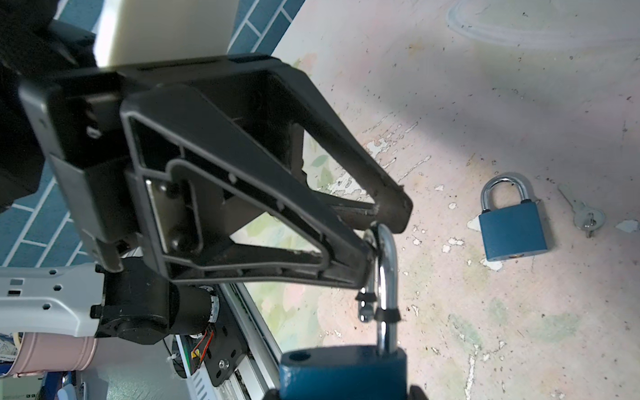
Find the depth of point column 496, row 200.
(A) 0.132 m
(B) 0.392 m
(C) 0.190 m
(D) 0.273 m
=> (D)
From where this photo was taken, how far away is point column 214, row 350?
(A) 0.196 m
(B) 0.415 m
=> (B)
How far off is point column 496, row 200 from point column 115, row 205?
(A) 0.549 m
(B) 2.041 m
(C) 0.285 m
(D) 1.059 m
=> (C)
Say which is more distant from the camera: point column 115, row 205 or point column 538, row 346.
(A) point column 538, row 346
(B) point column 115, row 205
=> (A)
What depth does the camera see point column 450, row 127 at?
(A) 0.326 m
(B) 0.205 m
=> (A)
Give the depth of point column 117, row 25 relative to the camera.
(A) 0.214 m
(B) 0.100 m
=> (B)
